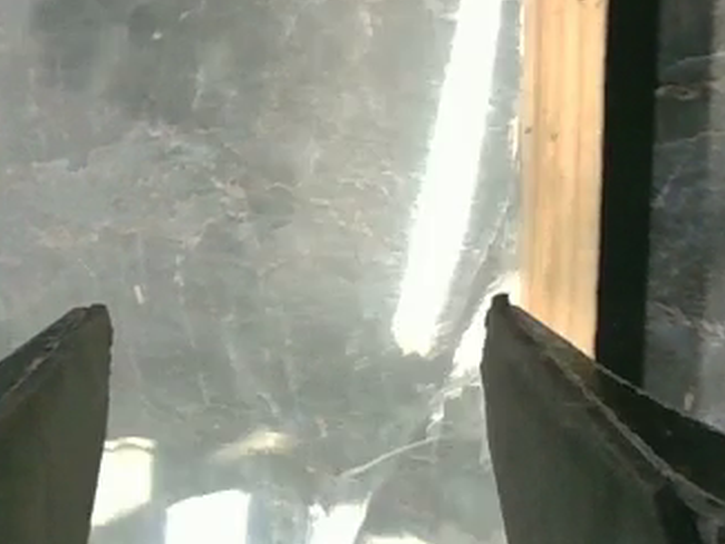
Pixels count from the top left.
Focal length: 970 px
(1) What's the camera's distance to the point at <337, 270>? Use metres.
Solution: About 0.224 m.
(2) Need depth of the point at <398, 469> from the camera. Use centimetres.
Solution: The camera is 22.6 cm from the point at <398, 469>.
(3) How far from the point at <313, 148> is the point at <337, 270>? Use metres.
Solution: About 0.029 m.
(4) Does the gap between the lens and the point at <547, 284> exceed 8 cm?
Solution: yes
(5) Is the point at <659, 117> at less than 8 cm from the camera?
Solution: no
